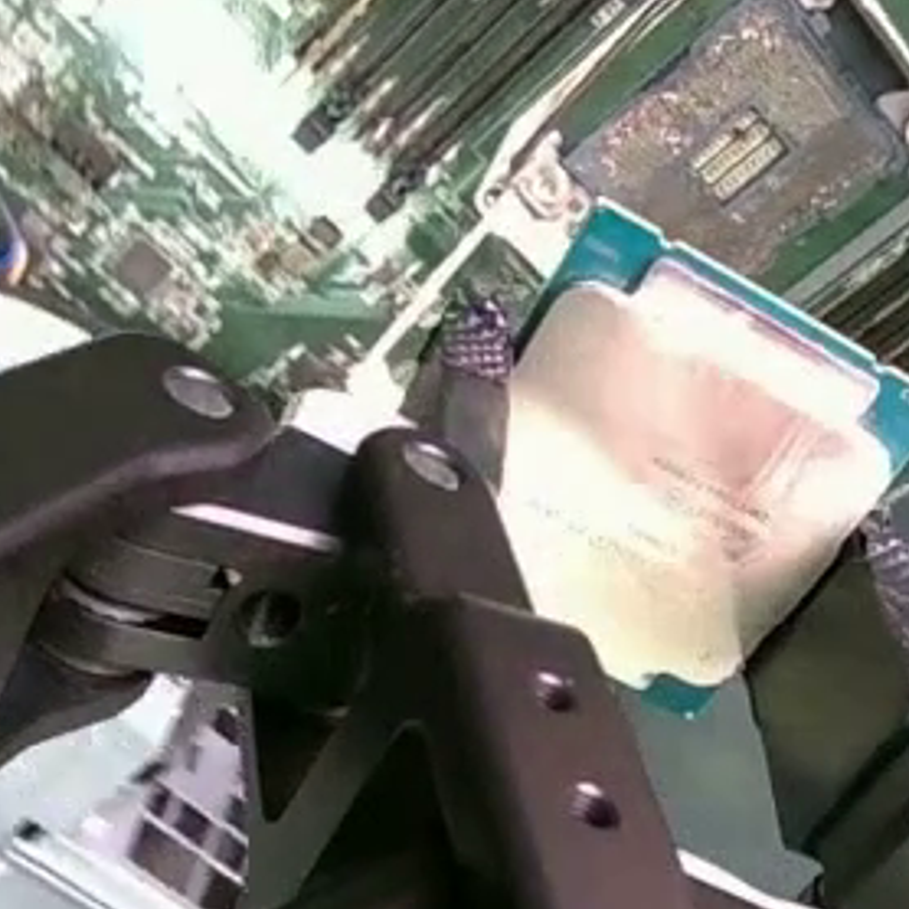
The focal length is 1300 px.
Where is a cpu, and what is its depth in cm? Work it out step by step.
Location: (698, 475)
Edges: (507, 373), (827, 565)
Apparent span = sqrt((827 - 507)^2 + (565 - 373)^2) = 373 px
Actual span: about 4.3 cm
Distance from the camera = focal length * actual span / apparent span = 1300 * 4.3 / 373 = 15.0 cm
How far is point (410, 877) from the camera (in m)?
0.076
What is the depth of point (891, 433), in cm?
14.4
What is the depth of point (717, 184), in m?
0.291
